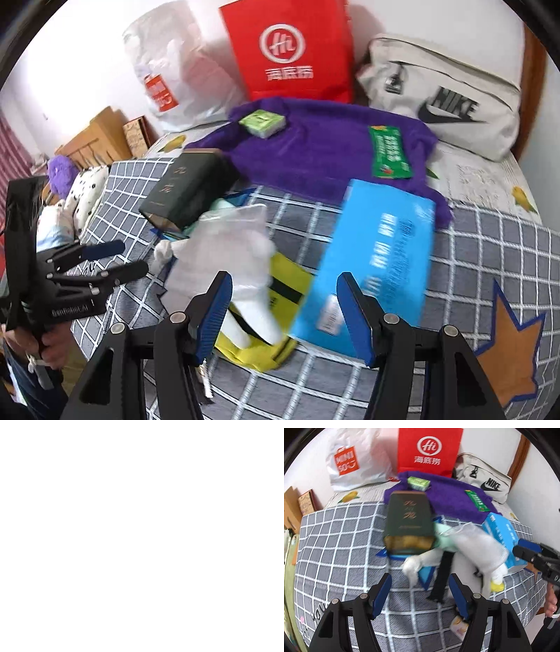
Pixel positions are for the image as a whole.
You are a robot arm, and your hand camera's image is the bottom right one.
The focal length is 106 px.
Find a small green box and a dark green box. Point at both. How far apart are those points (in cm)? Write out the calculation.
Small green box: at (418, 482), depth ~ 29.2 cm
Dark green box: at (408, 521), depth ~ 15.7 cm
Gap in the image plane ~ 16.7 cm
Depth gap = 29.2 - 15.7 = 13.5 cm
Straight-line distance = sqrt(gap in the image plane**2 + depth gap**2) = sqrt(16.7**2 + 13.5**2) = 21.5 cm
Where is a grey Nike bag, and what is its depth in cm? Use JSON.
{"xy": [482, 478], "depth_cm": 32.8}
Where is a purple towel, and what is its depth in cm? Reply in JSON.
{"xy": [449, 497], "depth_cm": 31.4}
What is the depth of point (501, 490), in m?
0.35
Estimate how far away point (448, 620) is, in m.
0.14
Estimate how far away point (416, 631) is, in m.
0.13
